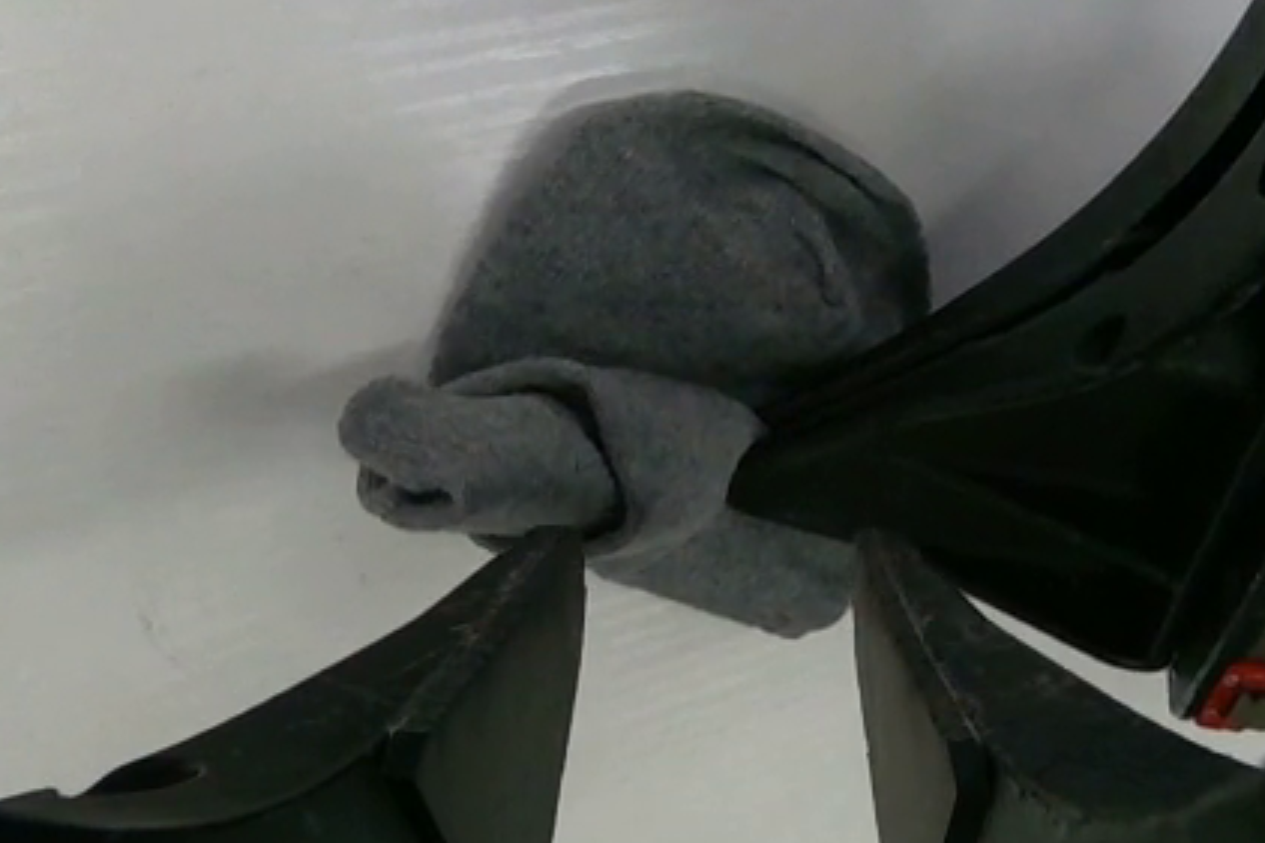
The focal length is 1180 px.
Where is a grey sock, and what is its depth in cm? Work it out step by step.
Pixel: (687, 253)
Edges: (588, 532), (710, 96)
Size in the image = √((710 - 588)² + (532 - 96)²) = 453 px
Real size ≈ 7.4 cm
Depth = focal length × real size / size in the image = 1180 × 7.4 / 453 = 19.3 cm
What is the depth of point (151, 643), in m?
0.184
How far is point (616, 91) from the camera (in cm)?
18.8
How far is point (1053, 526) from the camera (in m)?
0.184
